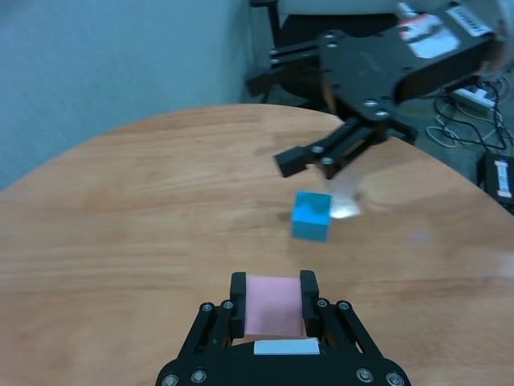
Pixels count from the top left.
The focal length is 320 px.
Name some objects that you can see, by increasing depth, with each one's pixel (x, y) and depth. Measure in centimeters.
- blue cube: [311, 216], 25.6 cm
- black chair: [296, 29], 109.0 cm
- black power adapter: [495, 173], 109.8 cm
- white power strip: [477, 100], 131.9 cm

